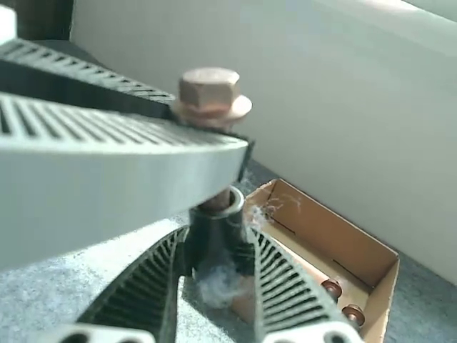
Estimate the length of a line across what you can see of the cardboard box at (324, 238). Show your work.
Actual size ≈ 17.2 cm
Endpoints: (270, 182), (390, 307)
Size in pixels = √((390 − 270)² + (307 − 182)²) = 173 px
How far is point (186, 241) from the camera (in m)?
0.108
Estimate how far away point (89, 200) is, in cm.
4.6
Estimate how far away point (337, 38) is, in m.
0.411
